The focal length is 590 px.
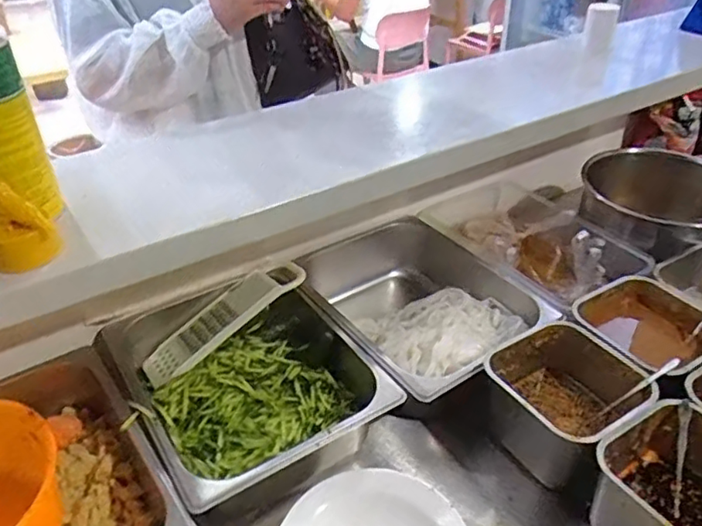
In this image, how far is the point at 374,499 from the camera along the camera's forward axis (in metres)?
0.62

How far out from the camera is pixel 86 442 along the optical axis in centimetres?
70.9

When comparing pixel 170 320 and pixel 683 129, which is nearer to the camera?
pixel 170 320

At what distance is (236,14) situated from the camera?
994mm

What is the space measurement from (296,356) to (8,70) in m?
0.48

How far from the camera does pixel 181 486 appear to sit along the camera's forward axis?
0.59 metres

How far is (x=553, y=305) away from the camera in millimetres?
822

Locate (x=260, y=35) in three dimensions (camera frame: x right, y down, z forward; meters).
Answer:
(-0.160, -0.400, 1.043)

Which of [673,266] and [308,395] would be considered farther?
[673,266]

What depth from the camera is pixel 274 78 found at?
1.10 metres

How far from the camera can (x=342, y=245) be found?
3.081ft

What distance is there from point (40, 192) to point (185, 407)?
30.5cm

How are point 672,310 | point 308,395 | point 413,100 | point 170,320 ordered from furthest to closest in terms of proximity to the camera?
point 413,100 → point 170,320 → point 672,310 → point 308,395

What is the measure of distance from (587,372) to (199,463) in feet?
1.58

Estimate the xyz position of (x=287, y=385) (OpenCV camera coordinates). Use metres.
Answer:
(-0.082, 0.158, 0.764)

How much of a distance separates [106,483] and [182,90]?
25.98 inches

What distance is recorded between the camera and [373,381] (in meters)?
0.72

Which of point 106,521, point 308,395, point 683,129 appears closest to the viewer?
point 106,521

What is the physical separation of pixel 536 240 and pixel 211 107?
0.63m

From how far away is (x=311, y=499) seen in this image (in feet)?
2.00

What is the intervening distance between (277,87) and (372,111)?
7.27 inches

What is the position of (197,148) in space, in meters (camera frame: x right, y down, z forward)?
(-0.237, -0.177, 0.916)
